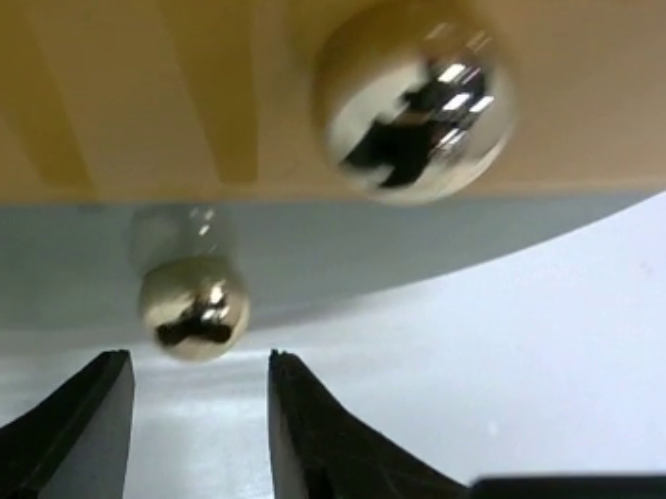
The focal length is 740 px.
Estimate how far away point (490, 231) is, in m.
0.15
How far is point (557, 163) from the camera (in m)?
0.12
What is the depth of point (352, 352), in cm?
23.2
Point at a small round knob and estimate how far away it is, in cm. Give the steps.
Pixel: (415, 86)
Endpoints: (381, 5), (445, 195)
Size in pixels = sqrt((445 - 381)^2 + (195 - 5)^2) = 200 px
Real size: about 2.2 cm
Distance from the camera = focal length * real size / size in pixels = 740 * 2.2 / 200 = 8.1 cm
